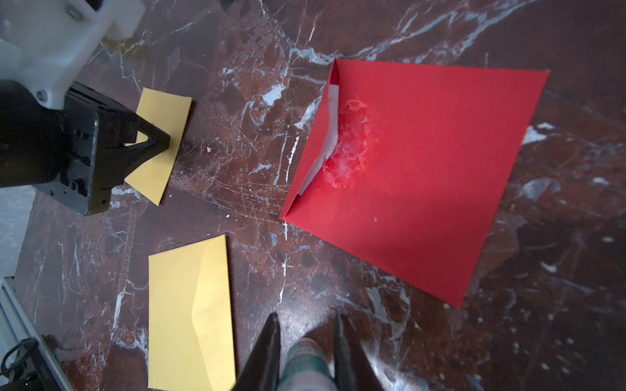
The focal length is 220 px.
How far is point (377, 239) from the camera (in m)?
0.12
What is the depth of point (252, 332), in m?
0.16
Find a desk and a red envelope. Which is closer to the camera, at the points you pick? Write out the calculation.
Desk: pixel (253, 169), depth ≈ 17.7 cm
Red envelope: pixel (423, 176), depth ≈ 11.7 cm
Depths: 11.7 < 17.7
Answer: red envelope
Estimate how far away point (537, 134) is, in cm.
10.0
